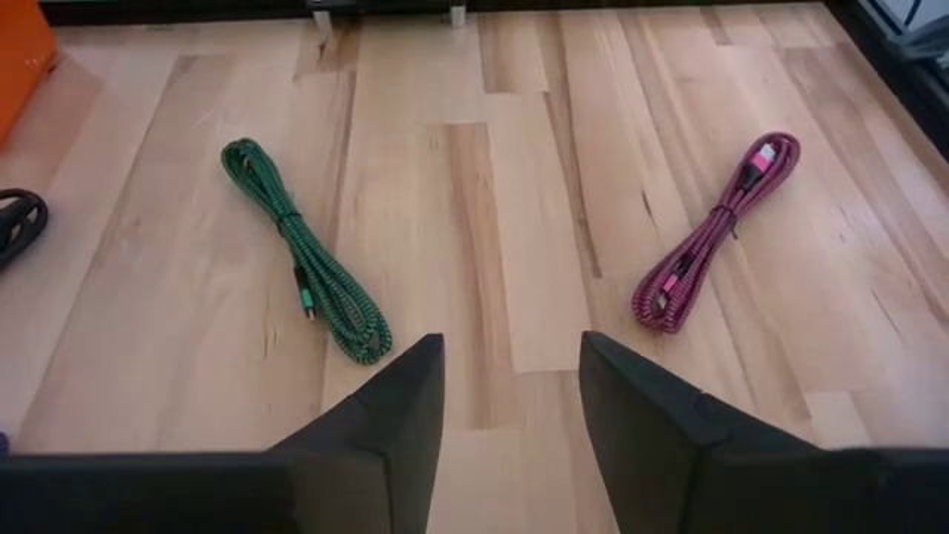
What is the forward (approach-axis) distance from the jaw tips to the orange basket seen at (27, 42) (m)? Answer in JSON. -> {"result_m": 0.277}
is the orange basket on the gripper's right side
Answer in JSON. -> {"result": false}
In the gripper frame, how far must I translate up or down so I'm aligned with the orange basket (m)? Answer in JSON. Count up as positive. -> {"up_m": 0.088}
